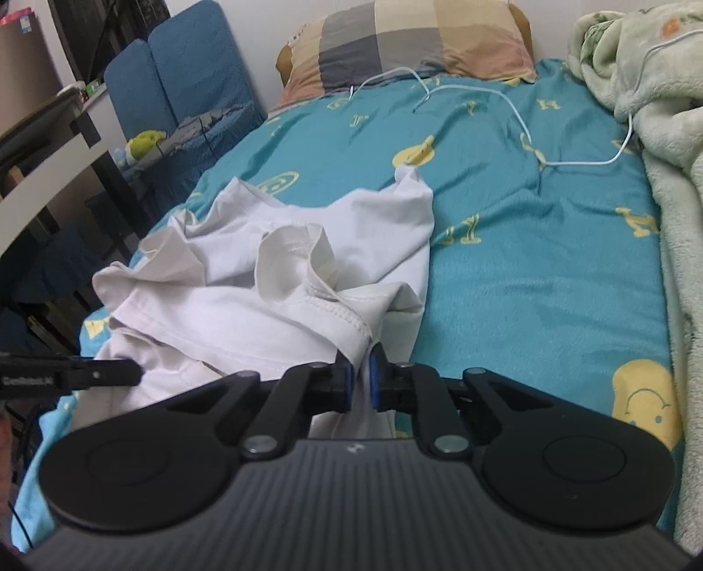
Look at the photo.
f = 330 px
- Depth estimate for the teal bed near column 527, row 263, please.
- 238 millimeters
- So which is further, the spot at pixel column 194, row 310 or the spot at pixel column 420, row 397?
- the spot at pixel column 194, row 310
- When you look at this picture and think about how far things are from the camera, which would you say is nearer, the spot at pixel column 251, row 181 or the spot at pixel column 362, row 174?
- the spot at pixel column 362, row 174
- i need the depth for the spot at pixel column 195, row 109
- 1126 millimeters
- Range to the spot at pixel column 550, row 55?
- 806 millimeters
